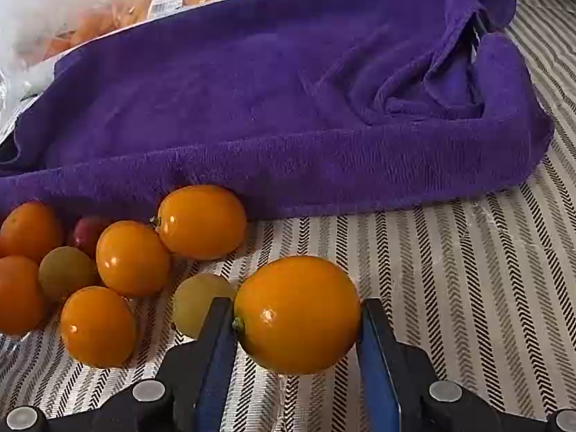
Q1. Which is at a greater distance from the camera, the orange fruit at pixel 297,310 or the purple towel at pixel 340,93? Tell me briefly.
A1. Farther: the purple towel

Q2. Give me the width of the orange fruit at pixel 297,310, please. In m, please. Tell me briefly.
A2. Close to 0.033 meters.

Q3. what is distance between the orange fruit at pixel 297,310 and the purple towel at pixel 340,93
In m, please. Tell me briefly.
A3. Best guess: 0.150 meters.

